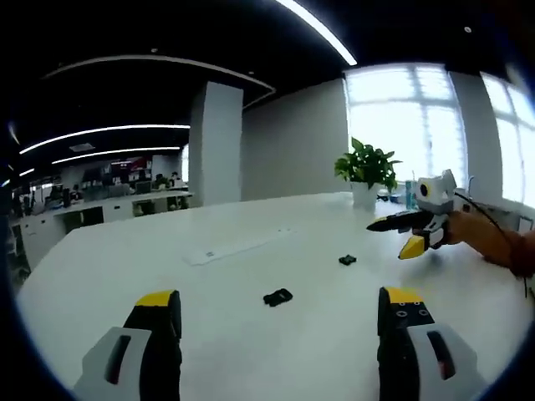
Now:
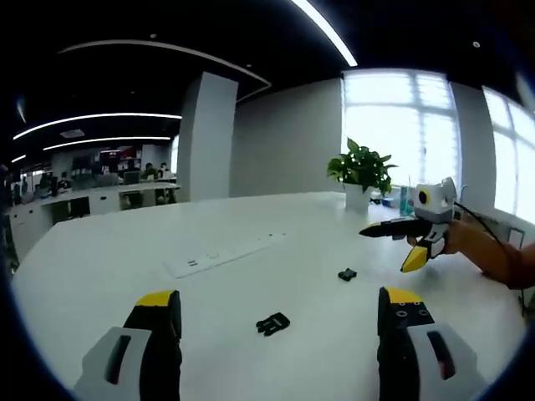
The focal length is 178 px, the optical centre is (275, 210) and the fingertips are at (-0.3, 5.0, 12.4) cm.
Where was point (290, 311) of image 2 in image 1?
[293, 289]
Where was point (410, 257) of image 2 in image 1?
[408, 245]
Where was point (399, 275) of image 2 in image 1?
[400, 262]
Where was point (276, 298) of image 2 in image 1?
[280, 280]
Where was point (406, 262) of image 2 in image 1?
[403, 250]
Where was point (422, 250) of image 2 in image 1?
[419, 239]
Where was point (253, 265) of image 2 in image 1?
[261, 254]
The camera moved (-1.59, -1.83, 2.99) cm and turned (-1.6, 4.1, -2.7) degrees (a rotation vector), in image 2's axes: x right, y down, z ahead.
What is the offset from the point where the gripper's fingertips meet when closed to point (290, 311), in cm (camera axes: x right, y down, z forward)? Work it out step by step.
In image 1: (293, 289)
Lens distortion: too large to triangulate
Depth by eye ≈ 17.7 cm
Right of the camera ≈ 1.7 cm
Down from the camera ≈ 11.5 cm
From the fingertips = (right, down, depth) − fingertips = (1.7, 11.5, 17.7) − (-0.3, 5.0, 12.4) = (2.0, 6.5, 5.3) cm
Between the fingers? no
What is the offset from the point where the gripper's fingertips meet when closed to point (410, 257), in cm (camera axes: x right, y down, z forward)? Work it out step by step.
In image 1: (408, 245)
Lens distortion: too large to triangulate
Depth by eye ≈ 17.6 cm
Right of the camera ≈ 17.7 cm
Down from the camera ≈ 6.2 cm
From the fingertips = (right, down, depth) − fingertips = (17.7, 6.2, 17.6) − (-0.3, 5.0, 12.4) = (18.0, 1.2, 5.2) cm
Between the fingers? no
